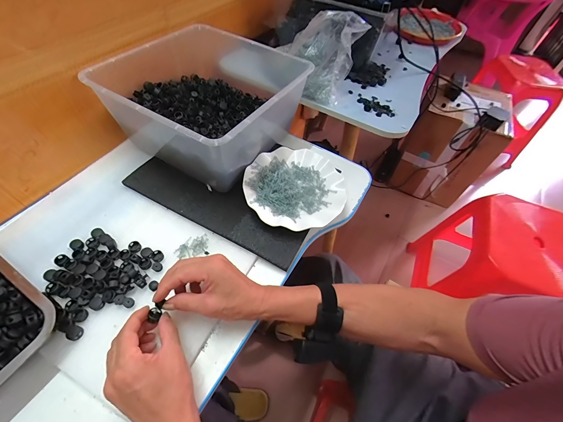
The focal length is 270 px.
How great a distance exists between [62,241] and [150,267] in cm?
14.8

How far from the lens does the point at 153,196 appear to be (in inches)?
19.00

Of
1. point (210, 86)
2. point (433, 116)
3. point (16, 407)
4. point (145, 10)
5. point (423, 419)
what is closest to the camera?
point (16, 407)

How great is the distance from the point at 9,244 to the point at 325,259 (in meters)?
0.568

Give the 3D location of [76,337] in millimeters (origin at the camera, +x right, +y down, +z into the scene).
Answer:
(-264, 163, 347)

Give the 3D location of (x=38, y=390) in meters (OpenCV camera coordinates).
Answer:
(-0.290, 0.214, 0.321)

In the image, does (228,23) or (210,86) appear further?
(228,23)

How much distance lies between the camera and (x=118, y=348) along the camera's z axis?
290mm

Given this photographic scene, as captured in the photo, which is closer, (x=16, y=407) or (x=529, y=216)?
(x=16, y=407)

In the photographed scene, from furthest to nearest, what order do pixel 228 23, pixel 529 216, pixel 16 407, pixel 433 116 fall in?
pixel 433 116 > pixel 228 23 > pixel 529 216 > pixel 16 407

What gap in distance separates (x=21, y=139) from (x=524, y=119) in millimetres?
2817

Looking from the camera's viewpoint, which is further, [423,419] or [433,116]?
[433,116]

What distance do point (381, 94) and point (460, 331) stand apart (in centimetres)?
52.5

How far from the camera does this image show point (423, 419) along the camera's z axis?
39.1 cm

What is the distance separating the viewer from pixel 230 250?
0.438m

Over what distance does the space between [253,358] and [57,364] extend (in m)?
0.700

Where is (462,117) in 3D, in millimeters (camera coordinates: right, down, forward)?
(703, -364, 1047)

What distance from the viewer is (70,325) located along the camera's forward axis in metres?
0.352

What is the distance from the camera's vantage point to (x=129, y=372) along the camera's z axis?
0.892 ft

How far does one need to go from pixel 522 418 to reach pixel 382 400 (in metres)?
0.244

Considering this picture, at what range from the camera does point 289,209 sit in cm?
46.5

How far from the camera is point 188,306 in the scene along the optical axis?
33.3cm

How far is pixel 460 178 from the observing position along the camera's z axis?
120.5cm
